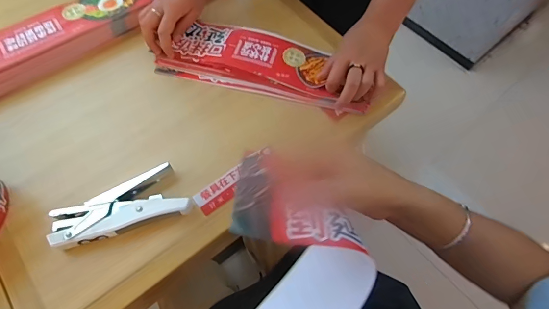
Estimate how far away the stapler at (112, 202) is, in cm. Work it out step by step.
Edges: (57, 247), (177, 197)
True size ≈ 17.0 cm
Size in the image = √((177 − 57)² + (247 − 197)²) = 130 px
Focal length ≈ 340 px
Depth = focal length × true size ÷ size in the image = 340 × 17.0 ÷ 130 = 44.5 cm
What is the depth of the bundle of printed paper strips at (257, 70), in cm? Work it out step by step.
Edges: (155, 58), (336, 99)
True size ≈ 29.8 cm
Size in the image = √((336 − 155)² + (99 − 58)²) = 186 px
Depth = focal length × true size ÷ size in the image = 340 × 29.8 ÷ 186 = 54.5 cm
